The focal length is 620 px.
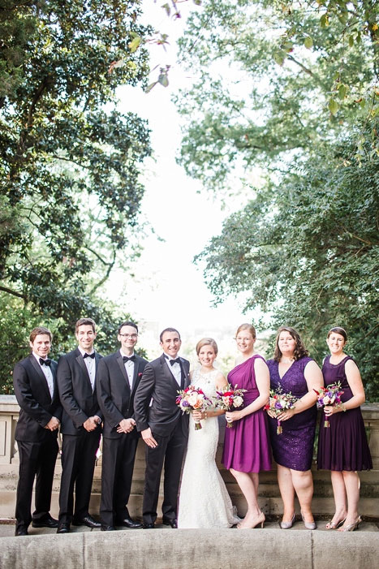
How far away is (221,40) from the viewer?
16.1m

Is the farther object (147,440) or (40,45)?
(40,45)

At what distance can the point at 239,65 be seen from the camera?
1695 centimetres

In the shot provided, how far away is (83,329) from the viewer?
5605 mm

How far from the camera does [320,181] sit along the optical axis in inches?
388

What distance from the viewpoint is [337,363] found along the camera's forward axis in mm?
5566

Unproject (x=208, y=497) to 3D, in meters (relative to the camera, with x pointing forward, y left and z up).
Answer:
(5.47, -0.16, -1.87)

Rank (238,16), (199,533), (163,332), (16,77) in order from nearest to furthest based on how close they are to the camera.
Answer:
(199,533) < (163,332) < (16,77) < (238,16)

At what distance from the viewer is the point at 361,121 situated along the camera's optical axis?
8.62m

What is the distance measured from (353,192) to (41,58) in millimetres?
5840

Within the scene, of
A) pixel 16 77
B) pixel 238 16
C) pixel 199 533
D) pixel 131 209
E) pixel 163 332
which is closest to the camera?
pixel 199 533

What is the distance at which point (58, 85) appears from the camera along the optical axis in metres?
11.0

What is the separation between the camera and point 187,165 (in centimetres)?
1830

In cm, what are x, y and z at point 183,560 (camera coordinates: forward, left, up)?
(468, 4, -208)

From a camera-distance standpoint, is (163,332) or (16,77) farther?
(16,77)

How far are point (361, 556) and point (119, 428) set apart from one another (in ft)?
7.37

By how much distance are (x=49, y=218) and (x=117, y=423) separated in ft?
23.8

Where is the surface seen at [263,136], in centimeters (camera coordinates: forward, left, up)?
(1739, -207, 414)

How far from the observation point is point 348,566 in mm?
4652

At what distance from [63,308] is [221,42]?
8810mm

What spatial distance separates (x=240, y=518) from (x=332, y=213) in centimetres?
447

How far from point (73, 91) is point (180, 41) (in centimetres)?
531
